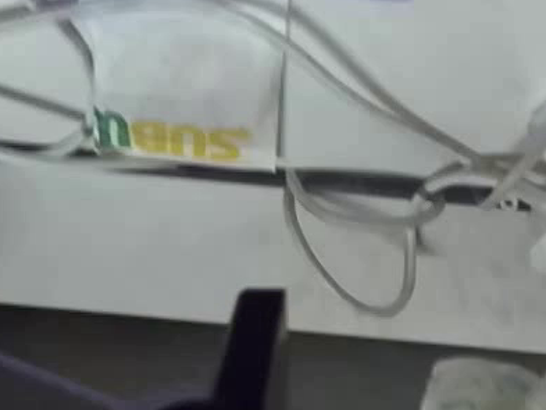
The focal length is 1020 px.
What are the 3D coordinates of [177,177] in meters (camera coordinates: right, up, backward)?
(-0.066, 0.019, -0.722)

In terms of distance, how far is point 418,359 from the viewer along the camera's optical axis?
82.5 centimetres

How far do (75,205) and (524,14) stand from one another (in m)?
0.348

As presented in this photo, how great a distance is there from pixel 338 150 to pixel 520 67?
0.136 meters

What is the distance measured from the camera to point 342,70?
64.2 centimetres

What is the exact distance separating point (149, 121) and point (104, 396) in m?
0.243

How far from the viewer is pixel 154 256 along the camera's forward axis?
0.783 metres

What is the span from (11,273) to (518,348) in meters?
0.405

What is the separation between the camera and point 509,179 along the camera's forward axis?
67.4 cm

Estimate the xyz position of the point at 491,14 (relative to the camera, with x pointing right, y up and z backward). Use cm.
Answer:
(13.1, 11.4, -60.4)

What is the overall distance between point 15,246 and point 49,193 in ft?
0.223

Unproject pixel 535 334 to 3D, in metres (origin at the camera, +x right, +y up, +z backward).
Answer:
(0.210, -0.103, -0.796)

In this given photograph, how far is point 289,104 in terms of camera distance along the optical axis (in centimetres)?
66.4

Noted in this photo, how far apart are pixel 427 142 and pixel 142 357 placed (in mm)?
301

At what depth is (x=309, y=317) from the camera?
0.809 meters

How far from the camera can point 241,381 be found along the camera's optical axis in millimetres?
128

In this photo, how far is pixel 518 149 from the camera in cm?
66.9

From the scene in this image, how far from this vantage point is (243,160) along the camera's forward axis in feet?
2.268
